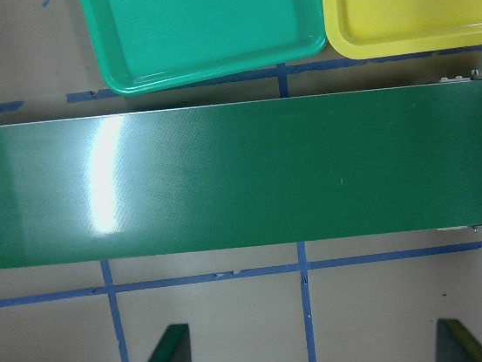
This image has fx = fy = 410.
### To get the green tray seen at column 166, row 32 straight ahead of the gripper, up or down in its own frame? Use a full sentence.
For pointing at the green tray seen at column 166, row 32, the required vertical shift in the tool frame is up.

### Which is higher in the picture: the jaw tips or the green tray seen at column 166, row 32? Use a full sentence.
The green tray seen at column 166, row 32 is higher in the picture.

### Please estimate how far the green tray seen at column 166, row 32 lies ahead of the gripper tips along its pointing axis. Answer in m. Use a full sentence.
Along the gripper's pointing direction, the green tray seen at column 166, row 32 lies ahead of the fingertips by 0.314 m.

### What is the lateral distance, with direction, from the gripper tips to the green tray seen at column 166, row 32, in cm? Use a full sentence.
The lateral offset of the green tray seen at column 166, row 32 from the gripper fingertips is 14.1 cm to the left.

